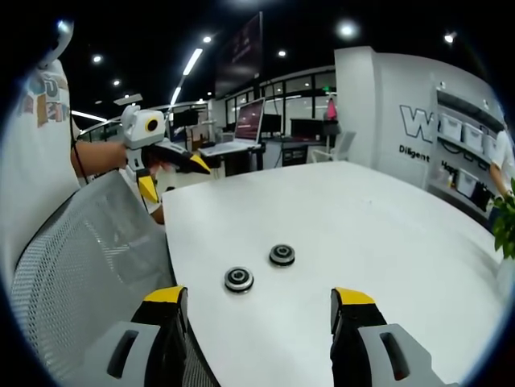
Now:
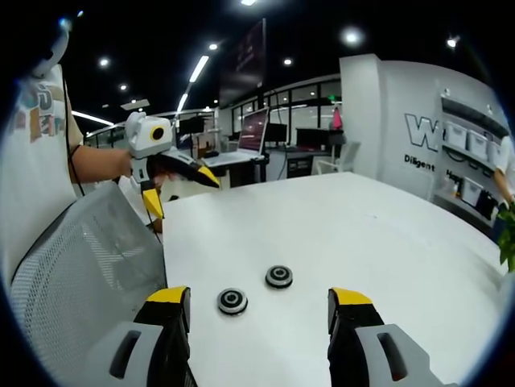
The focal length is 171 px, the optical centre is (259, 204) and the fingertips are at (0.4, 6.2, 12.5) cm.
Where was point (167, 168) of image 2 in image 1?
[161, 158]
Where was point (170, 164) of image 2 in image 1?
[163, 154]
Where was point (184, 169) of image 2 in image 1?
[177, 159]
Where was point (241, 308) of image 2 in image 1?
[247, 285]
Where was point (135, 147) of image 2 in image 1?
[131, 138]
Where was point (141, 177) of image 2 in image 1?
[136, 166]
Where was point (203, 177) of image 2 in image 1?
[197, 166]
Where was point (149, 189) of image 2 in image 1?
[144, 176]
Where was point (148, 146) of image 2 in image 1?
[143, 137]
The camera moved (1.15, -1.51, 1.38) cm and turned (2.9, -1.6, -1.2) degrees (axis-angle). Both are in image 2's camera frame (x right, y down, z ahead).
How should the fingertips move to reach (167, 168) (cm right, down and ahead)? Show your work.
Match in image 1: (161, 158)
Lens distortion: too large to triangulate
Depth ≈ 27.3 cm
Right of the camera ≈ -16.6 cm
Down from the camera ≈ -6.5 cm
Offset = (right, down, depth) − fingertips = (-16.6, -6.5, 27.3) − (0.4, 6.2, 12.5) = (-17.0, -12.7, 14.8) cm
Would closing now pinch that exact spot? no
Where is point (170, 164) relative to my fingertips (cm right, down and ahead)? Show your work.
Match in image 1: (163, 154)
Lens distortion: too large to triangulate
Depth ≈ 26.6 cm
Right of the camera ≈ -15.7 cm
Down from the camera ≈ -7.1 cm
Offset = (right, down, depth) − fingertips = (-15.7, -7.1, 26.6) − (0.4, 6.2, 12.5) = (-16.1, -13.3, 14.1) cm
Would closing now pinch that exact spot? no
